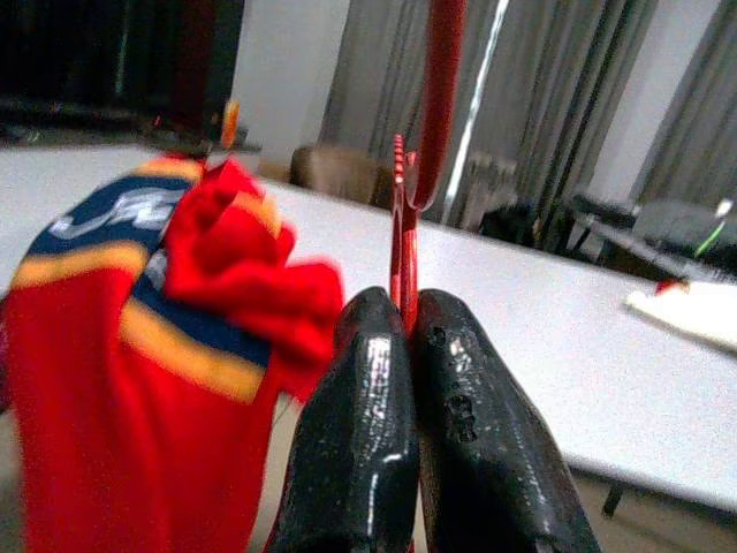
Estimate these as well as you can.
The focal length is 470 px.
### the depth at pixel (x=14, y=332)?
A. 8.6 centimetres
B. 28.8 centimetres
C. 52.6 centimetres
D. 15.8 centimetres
B

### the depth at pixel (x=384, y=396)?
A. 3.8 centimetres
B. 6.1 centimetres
B

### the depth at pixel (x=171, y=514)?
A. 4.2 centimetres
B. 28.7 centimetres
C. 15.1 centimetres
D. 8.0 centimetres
B

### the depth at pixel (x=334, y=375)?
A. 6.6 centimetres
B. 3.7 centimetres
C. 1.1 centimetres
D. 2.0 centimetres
A

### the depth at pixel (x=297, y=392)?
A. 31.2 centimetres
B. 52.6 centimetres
A

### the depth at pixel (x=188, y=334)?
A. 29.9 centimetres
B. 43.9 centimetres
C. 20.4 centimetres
A

